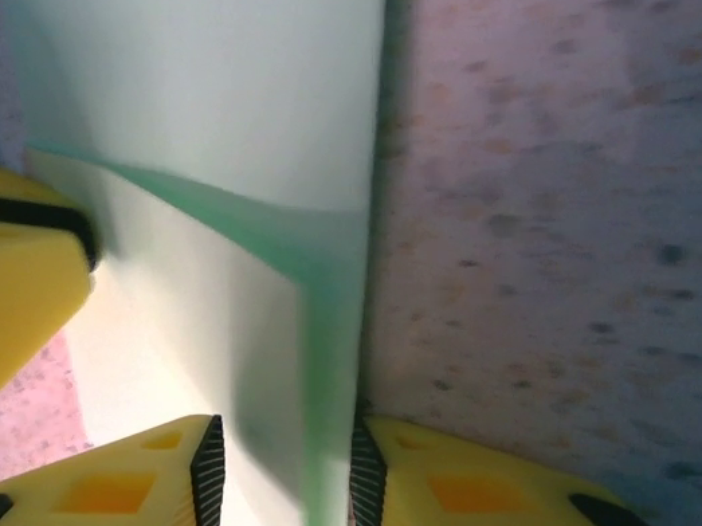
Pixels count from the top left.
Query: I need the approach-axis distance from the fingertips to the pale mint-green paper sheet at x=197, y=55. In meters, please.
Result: 0.023 meters
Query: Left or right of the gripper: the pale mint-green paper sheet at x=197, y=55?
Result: left
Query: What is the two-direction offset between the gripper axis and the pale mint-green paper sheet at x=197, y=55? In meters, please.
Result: left by 0.015 meters; up by 0.062 meters
